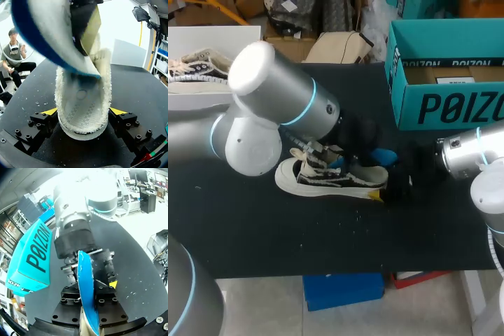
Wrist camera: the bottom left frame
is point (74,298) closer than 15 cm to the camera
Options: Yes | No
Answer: Yes
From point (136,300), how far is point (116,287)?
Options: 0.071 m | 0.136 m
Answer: 0.071 m
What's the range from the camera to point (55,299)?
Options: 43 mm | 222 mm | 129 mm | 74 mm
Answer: 222 mm
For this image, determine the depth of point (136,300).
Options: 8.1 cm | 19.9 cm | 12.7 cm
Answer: 12.7 cm
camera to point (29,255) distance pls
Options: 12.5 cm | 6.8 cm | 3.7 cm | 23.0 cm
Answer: 23.0 cm
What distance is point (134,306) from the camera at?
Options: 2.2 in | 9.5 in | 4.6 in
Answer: 4.6 in
